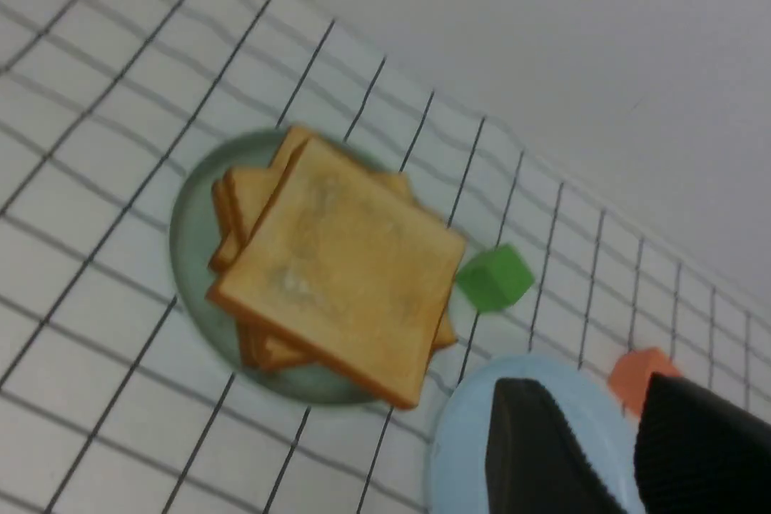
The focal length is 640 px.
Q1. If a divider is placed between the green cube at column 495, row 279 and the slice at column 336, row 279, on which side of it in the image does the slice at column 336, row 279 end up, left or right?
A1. Left

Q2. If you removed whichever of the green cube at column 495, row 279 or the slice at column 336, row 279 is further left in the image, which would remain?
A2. The green cube

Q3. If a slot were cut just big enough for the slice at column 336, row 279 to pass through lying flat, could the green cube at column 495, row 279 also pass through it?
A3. Yes

